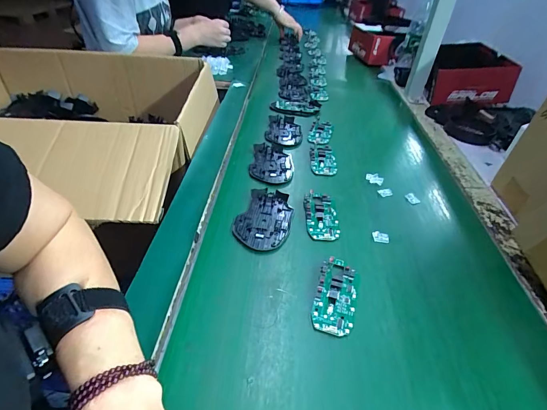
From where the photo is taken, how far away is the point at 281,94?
71.8 centimetres

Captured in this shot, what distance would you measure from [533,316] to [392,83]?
66.7cm

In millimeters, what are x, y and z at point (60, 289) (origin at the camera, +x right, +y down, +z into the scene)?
(-169, 67, 256)

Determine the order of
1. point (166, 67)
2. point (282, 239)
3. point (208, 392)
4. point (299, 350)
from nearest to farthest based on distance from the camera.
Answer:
1. point (208, 392)
2. point (299, 350)
3. point (282, 239)
4. point (166, 67)

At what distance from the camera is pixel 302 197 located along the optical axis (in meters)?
0.482

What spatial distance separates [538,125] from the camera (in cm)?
45.4

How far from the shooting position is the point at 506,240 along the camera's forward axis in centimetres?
44.5

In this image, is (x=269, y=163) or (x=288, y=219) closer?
(x=288, y=219)

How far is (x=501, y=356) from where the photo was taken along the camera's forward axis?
0.321 metres

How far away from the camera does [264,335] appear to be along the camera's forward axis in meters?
0.323

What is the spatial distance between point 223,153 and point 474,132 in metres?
0.519

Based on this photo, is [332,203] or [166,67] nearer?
[332,203]

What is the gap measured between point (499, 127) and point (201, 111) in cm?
62.5

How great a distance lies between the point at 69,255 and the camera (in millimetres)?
269

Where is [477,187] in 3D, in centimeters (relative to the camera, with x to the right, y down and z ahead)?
(33.6, -2.8, 52.9)

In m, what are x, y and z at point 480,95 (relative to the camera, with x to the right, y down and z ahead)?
(0.478, -0.252, 0.743)

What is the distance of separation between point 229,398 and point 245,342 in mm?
51

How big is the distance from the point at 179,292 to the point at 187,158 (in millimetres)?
251

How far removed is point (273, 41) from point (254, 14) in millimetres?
87

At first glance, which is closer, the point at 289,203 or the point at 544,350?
the point at 544,350

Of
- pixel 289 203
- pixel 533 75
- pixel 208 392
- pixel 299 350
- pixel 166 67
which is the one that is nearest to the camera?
pixel 208 392

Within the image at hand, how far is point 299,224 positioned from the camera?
1.465 feet

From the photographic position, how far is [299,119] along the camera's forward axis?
656 millimetres
